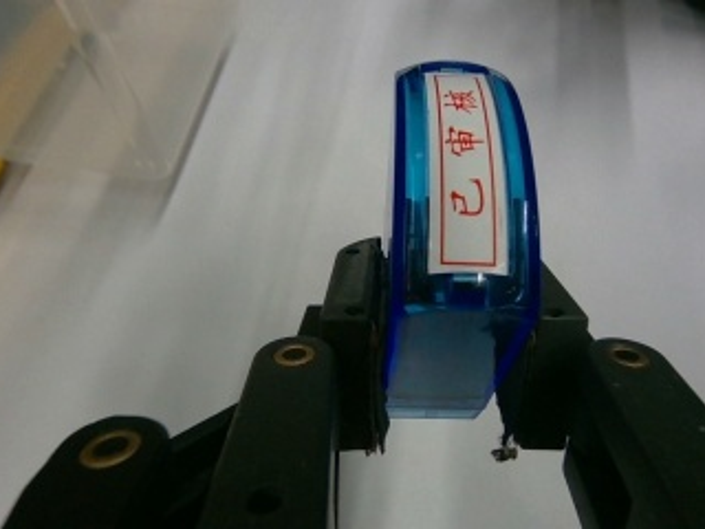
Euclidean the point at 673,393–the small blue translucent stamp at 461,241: 1.4 inches
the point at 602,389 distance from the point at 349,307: 1.6 inches
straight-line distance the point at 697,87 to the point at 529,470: 9.1 inches
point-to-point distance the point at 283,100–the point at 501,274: 8.1 inches
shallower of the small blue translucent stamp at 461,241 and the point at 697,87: the small blue translucent stamp at 461,241
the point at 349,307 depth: 3.2 inches
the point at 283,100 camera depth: 9.7 inches
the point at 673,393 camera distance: 2.4 inches
